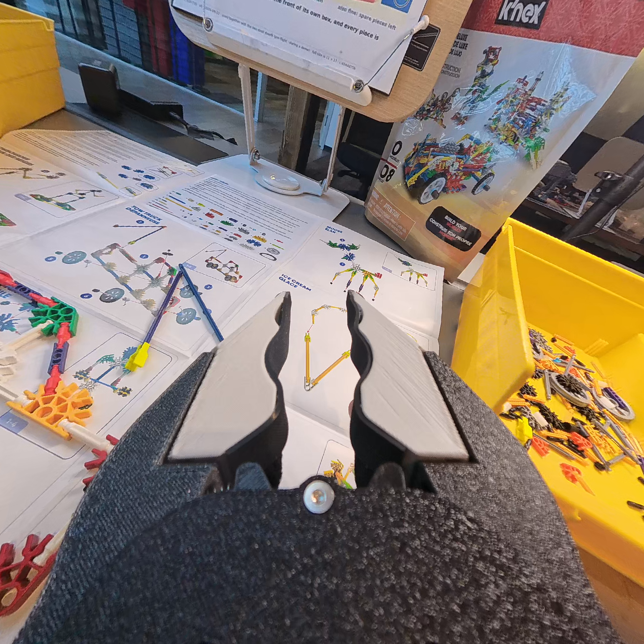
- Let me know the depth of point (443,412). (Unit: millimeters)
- 73 mm
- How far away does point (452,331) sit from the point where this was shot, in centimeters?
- 30.4 cm
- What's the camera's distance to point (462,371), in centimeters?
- 21.4 cm
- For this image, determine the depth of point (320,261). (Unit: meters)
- 0.328 m
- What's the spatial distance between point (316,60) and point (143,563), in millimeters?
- 435 mm
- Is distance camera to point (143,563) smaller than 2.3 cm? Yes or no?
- no
